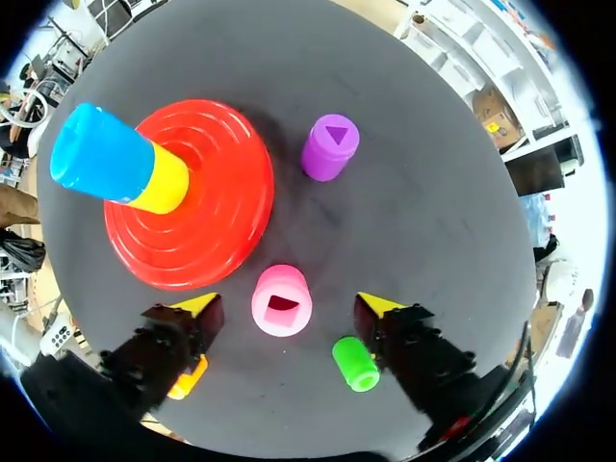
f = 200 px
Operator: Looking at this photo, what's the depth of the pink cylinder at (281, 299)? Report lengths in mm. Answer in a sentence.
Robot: The pink cylinder at (281, 299) sits about 113 mm away.
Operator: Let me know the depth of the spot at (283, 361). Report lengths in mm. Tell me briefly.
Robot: Depth: 157 mm.
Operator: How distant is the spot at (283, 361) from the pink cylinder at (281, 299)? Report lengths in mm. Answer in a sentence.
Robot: That's roughly 94 mm.
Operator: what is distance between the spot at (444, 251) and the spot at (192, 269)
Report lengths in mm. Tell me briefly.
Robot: Looks like 237 mm.
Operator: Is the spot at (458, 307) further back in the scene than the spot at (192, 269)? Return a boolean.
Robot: true
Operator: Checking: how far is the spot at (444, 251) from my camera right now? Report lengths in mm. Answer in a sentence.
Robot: I'd estimate 173 mm.
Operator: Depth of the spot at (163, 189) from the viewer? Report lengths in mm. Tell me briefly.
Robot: 108 mm, roughly.
